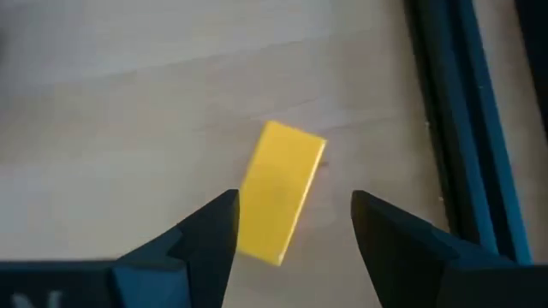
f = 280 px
Find the real distance, not the image one, between the dark frame rail located at x=458, y=128 and the yellow bar block located at x=280, y=190.
(A) 9 cm (B) 3 cm (C) 5 cm (D) 15 cm
Answer:
(A) 9 cm
Longest side of the yellow bar block located at x=280, y=190 — how long?
(A) 6 cm (B) 4 cm
Answer:
(A) 6 cm
What is the depth value of the dark frame rail located at x=458, y=128?
(A) 32 cm (B) 51 cm (C) 13 cm (D) 20 cm
Answer:
(C) 13 cm
Can you estimate how wide the yellow bar block located at x=280, y=190 actually is?
(A) 3 cm (B) 2 cm
Answer:
(A) 3 cm
